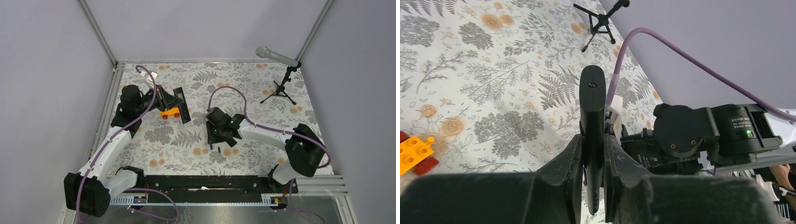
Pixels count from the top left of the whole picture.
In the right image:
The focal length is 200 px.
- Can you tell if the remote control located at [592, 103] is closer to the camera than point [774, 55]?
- Yep
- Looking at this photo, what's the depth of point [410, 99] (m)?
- 0.293m or so.
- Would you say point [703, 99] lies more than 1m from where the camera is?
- Nope
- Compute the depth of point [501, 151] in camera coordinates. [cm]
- About 35.2cm.
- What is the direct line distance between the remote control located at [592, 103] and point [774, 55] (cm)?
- Roughly 77.4cm in a straight line.
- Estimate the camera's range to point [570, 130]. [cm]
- Its depth is about 46.9cm.
